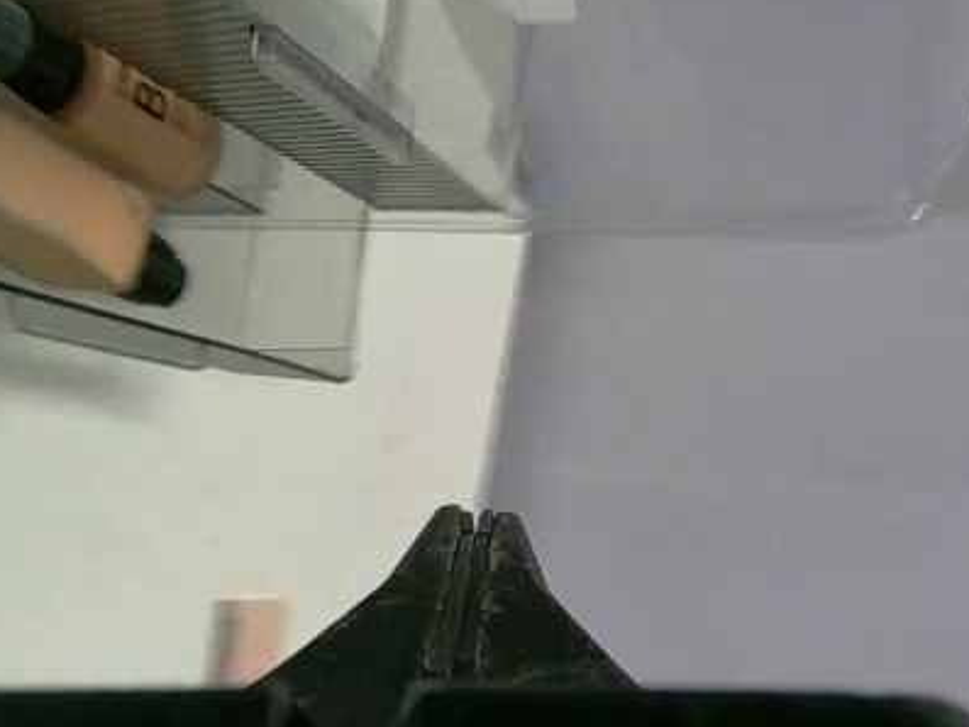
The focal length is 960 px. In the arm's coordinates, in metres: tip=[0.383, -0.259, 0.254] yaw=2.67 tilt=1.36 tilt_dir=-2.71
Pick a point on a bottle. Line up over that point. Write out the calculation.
Bottle: pixel (154, 135)
Spot straight below the gripper: left of the picture
Offset right in the picture: about 0.085 m
Offset up in the picture: about 0.098 m
Picture right, in the arm's axes = (cos(yaw), sin(yaw)) = (cos(2.67), sin(2.67)) = (-0.891, 0.454)
Picture up, in the arm's axes = (-sin(yaw), cos(yaw)) = (-0.454, -0.891)
Move = offset right * picture right + offset up * picture up = 0.085 * (-0.891, 0.454) + 0.098 * (-0.454, -0.891) = (-0.120, -0.049) m
Target = tip + move = (0.383, -0.259) + (-0.120, -0.049) = (0.263, -0.308) m
Length of the move = sqrt((-0.120)^2 + (-0.049)^2) = 0.130 m
Lined up before moving (within 0.02 m)? 0.130 >= 0.02, so no
